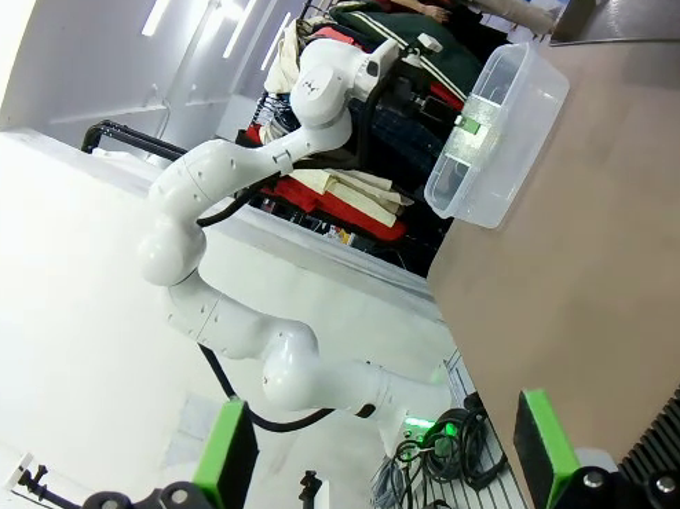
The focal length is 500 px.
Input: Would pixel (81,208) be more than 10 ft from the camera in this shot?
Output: No.
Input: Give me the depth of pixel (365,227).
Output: Roughly 7.2 ft.
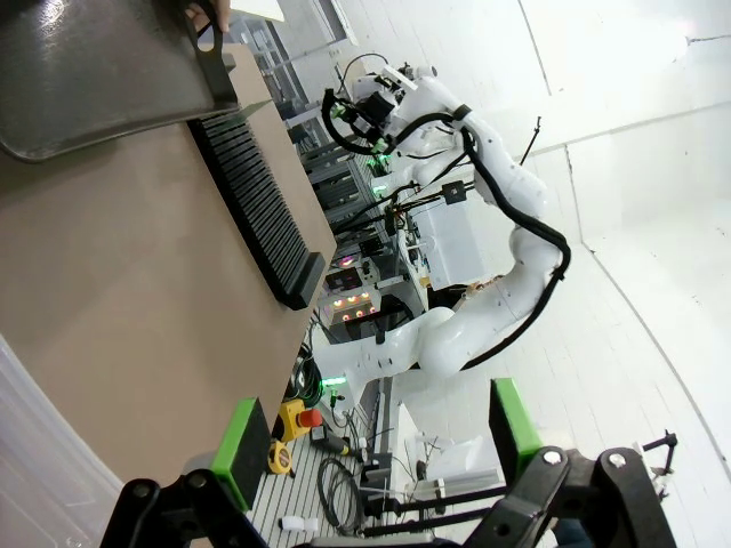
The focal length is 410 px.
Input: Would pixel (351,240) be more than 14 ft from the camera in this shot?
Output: No.
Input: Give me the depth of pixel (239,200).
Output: Roughly 2.1 ft.
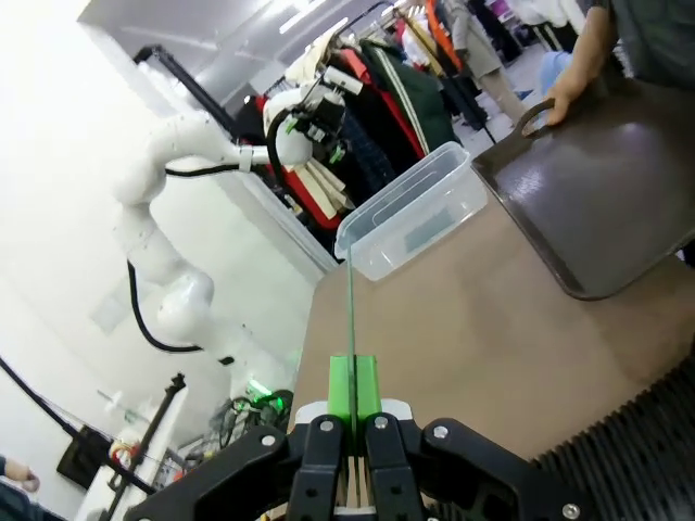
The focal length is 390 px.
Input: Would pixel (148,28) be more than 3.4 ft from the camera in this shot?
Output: Yes.
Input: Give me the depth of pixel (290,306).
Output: Roughly 7.0 ft.
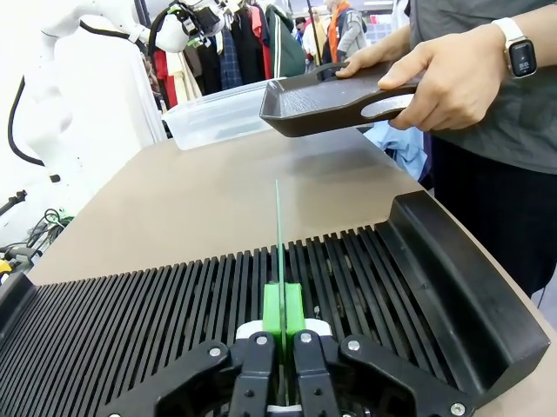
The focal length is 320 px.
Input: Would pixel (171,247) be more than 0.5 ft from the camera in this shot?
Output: Yes.
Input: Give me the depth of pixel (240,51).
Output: Roughly 5.5 ft.
